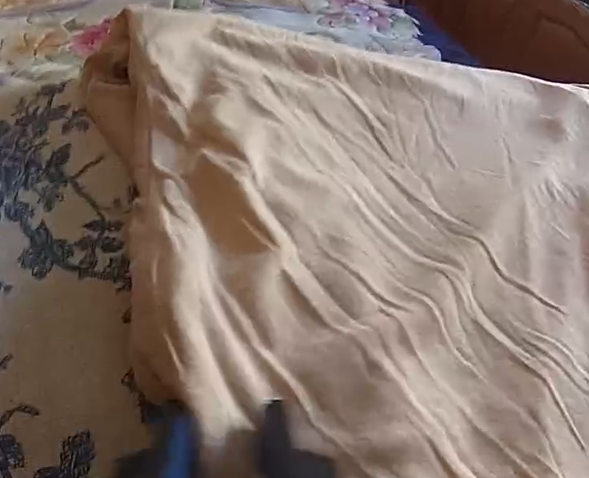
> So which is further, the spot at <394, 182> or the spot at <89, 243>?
The spot at <394, 182>
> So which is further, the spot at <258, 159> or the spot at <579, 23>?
The spot at <579, 23>
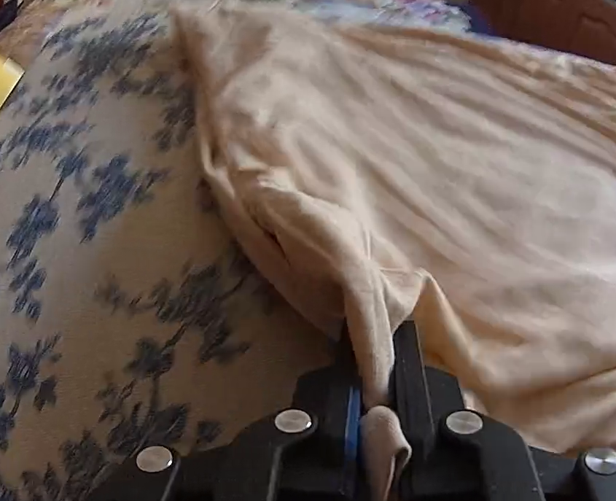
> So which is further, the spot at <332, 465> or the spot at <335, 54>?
The spot at <335, 54>
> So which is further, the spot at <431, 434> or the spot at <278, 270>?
The spot at <278, 270>
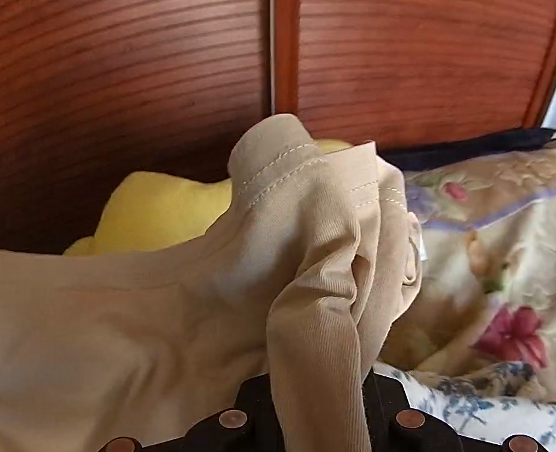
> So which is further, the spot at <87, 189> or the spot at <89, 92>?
The spot at <87, 189>
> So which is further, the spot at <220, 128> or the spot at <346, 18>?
The spot at <220, 128>
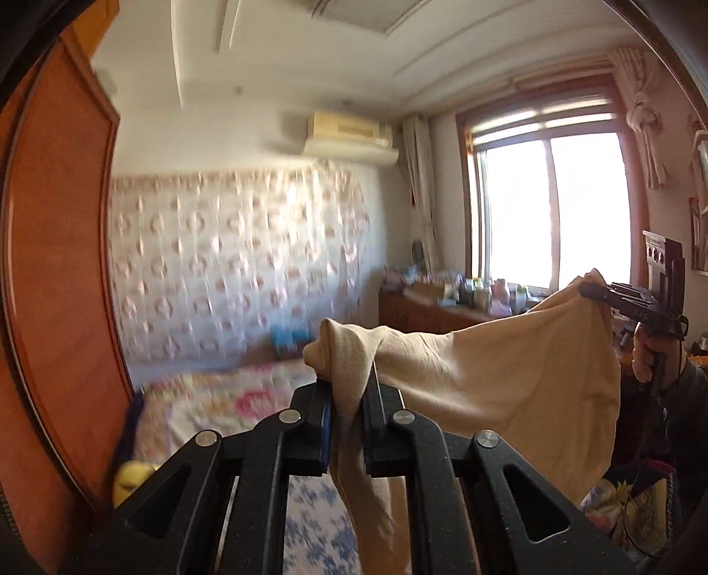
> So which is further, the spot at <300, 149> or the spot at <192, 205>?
The spot at <300, 149>
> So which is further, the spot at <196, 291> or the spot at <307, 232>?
The spot at <307, 232>
